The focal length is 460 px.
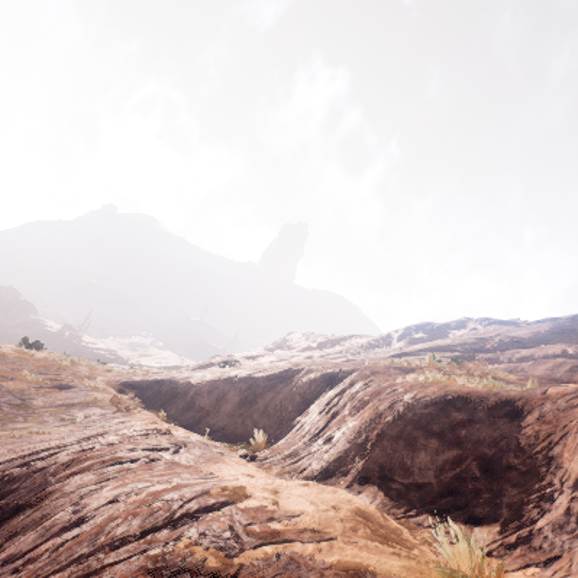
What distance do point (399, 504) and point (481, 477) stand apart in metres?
1.33

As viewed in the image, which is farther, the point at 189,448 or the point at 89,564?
the point at 189,448

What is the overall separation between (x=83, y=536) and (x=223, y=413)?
40.8 feet

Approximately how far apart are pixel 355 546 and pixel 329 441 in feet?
20.5

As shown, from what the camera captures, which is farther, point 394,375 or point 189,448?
point 394,375

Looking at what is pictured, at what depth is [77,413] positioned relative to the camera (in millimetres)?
13559

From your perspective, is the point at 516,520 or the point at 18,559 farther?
the point at 516,520

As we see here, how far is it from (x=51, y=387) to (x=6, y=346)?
17.6ft

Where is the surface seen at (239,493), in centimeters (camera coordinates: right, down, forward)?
(-39, 163, 356)

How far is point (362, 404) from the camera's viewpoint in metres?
9.94

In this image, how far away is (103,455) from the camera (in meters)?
5.26

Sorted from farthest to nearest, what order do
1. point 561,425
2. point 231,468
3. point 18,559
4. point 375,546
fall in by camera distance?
point 561,425
point 231,468
point 18,559
point 375,546

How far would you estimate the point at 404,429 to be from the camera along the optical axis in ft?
27.1

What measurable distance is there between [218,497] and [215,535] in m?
0.55

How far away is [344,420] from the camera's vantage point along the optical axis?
9.79 m

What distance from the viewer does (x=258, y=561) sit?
2.66 m

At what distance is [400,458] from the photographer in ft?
25.3

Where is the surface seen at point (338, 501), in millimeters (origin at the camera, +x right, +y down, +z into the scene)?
(399, 1773, 3753)

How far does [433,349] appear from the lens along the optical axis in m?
25.0

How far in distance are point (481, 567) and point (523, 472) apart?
454cm

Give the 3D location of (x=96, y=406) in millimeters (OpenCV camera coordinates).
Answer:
(-6156, 3814, 14360)

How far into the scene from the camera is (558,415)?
7.41 meters

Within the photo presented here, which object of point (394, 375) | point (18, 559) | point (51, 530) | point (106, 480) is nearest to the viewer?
point (18, 559)
